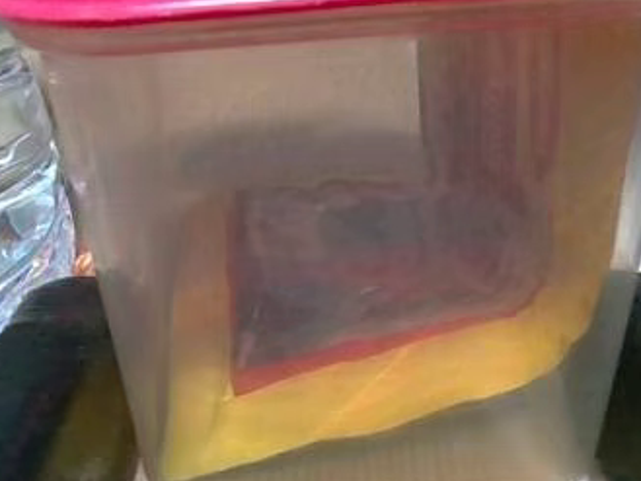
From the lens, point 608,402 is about 9cm away.
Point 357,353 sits 8cm from the camera.
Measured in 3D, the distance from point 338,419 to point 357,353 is 1cm.
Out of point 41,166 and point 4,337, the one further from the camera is point 41,166.
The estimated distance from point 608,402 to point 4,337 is 7cm.
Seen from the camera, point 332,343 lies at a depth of 8cm.
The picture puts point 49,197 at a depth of 11cm.
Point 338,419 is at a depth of 9cm.
